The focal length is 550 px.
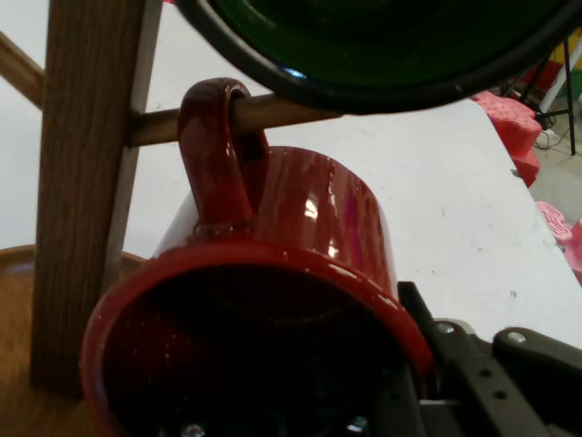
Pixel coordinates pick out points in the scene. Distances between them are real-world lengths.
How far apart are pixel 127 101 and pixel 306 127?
0.39m

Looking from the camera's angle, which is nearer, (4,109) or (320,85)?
(320,85)

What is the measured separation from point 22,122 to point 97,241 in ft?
0.87

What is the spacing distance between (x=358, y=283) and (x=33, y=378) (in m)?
0.17

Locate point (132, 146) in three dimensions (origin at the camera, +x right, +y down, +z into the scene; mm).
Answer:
(-47, -21, 164)

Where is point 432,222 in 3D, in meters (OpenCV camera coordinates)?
(0.116, 0.004, 0.455)

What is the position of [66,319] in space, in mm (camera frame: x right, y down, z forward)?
(-81, 36, 200)

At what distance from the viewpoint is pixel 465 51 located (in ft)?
0.36

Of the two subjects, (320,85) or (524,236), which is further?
(524,236)

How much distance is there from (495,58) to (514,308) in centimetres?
32.6

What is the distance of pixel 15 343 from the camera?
0.795 feet

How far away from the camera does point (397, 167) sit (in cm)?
51.6

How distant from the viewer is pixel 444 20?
0.11 m

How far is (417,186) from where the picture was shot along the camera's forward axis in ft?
1.63

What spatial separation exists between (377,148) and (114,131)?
407 millimetres

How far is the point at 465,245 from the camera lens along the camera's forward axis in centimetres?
44.1

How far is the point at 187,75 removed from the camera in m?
0.54

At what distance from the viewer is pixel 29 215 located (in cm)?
32.4

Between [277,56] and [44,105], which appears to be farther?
[44,105]

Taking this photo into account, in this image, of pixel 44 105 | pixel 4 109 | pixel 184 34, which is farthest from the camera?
pixel 184 34

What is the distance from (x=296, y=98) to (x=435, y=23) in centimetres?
3.3

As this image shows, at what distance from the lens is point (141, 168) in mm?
397

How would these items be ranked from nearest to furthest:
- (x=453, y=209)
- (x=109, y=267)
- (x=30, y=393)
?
(x=109, y=267) → (x=30, y=393) → (x=453, y=209)
